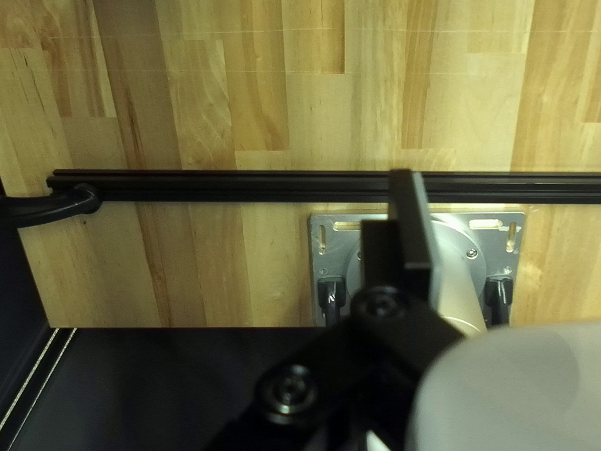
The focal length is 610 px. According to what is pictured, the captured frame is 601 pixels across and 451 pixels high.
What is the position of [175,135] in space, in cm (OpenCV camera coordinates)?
(-10.2, -7.4, 50.1)

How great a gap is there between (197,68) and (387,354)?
41.2 centimetres

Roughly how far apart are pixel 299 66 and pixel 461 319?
8.78 inches

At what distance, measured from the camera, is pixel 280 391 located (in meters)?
0.09

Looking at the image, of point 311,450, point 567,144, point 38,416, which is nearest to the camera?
point 311,450

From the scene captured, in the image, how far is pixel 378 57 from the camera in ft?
1.49

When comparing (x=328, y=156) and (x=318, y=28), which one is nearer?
(x=318, y=28)

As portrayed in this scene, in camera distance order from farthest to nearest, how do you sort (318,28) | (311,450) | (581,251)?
(581,251) > (318,28) > (311,450)

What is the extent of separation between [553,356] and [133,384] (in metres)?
0.86

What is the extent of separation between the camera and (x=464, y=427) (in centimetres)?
6.6

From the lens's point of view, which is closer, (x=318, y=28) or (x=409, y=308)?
(x=409, y=308)

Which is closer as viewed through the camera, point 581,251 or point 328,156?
point 328,156

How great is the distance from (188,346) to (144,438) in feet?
0.52

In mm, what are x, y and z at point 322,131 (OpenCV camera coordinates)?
(18, -77, 490)

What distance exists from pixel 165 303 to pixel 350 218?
8.07 inches

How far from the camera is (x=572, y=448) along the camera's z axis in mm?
62

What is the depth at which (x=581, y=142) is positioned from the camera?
0.48 meters

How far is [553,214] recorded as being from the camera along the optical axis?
516 mm

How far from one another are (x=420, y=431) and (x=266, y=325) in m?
0.54

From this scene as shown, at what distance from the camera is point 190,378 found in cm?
87.6

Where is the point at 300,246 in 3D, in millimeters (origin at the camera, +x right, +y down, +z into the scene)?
(0, 18, 553)

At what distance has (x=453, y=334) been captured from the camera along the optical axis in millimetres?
91

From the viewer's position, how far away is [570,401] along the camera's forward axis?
0.219 feet
